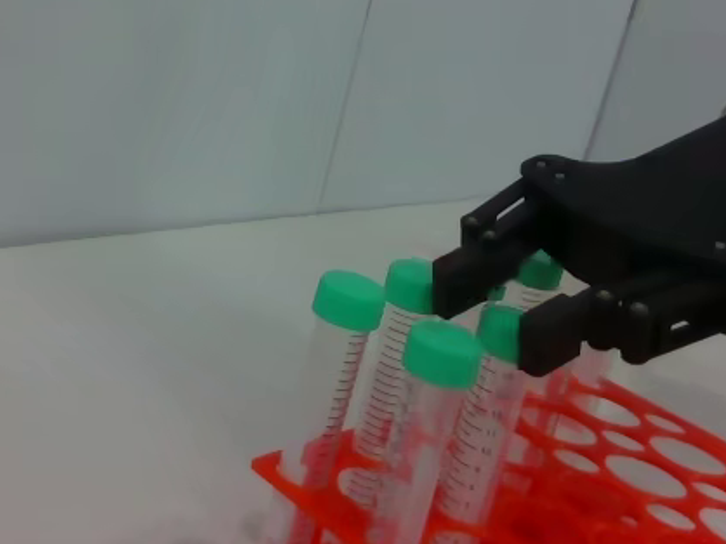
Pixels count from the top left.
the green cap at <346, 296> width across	2.0 centimetres
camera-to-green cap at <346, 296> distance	31.0 centimetres
